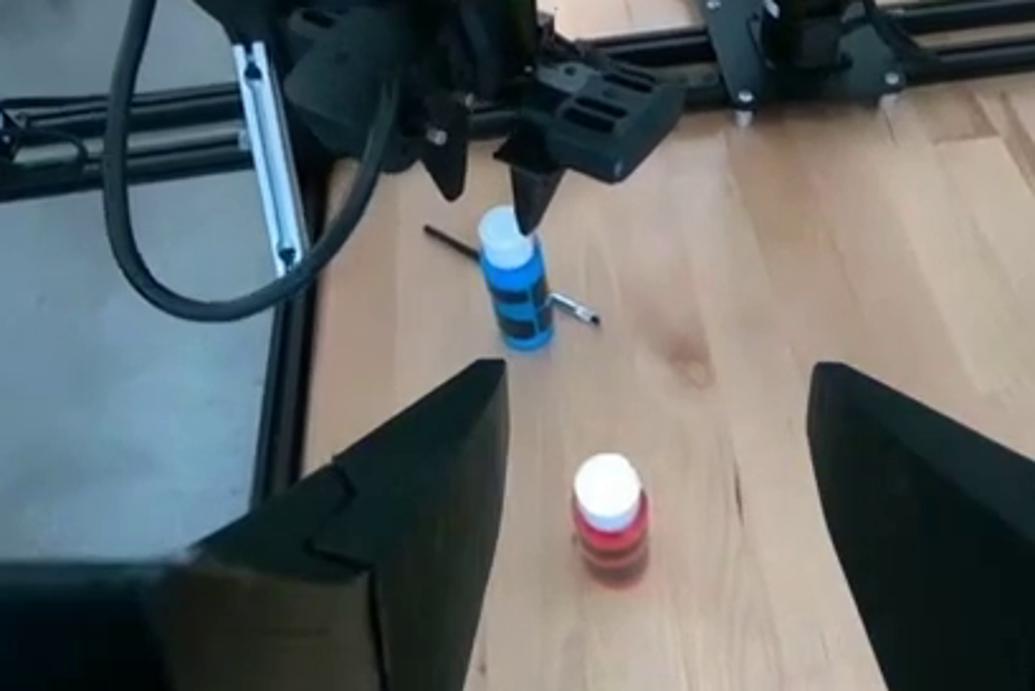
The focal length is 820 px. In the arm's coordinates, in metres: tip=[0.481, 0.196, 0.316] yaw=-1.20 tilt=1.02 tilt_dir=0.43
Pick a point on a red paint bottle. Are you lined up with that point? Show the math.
Red paint bottle: pixel (608, 522)
Where the gripper would land if lowered vertically: below the image
Offset right in the image ≈ -0.026 m
Offset up in the image ≈ 0.068 m
Image right, in the arm's axes = (cos(yaw), sin(yaw)) = (cos(-1.20), sin(-1.20)) = (0.362, -0.932)
Image up, in the arm's axes = (-sin(yaw), cos(yaw)) = (0.932, 0.362)
Move = offset right · image right + offset up · image up = -0.026 · (0.362, -0.932) + 0.068 · (0.932, 0.362) = (0.054, 0.049) m
Goal = tip + move = (0.481, 0.196) + (0.054, 0.049) = (0.535, 0.245) m
Length of the move = √(0.054² + 0.049²) = 0.073 m
Lined up (within 0.02 m)? 0.073 ≥ 0.02, so no
